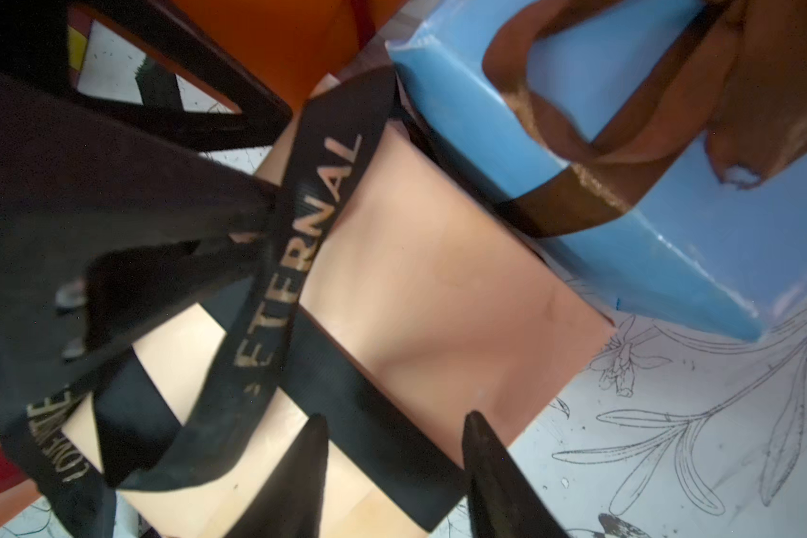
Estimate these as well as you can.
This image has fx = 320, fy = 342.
Q: If the gripper moves 3 inches in the direction it points, is it still short of the peach box at column 440, row 276, or not?
A: No.
Q: Checking alignment with the peach box at column 440, row 276: does the arm go left or right? Reply in plain English.
A: Hmm, right.
Q: How far do you have to raise or lower the gripper, in its own frame, to point straight at the peach box at column 440, row 276? Reply in plain English.
A: Approximately 1.3 inches up.
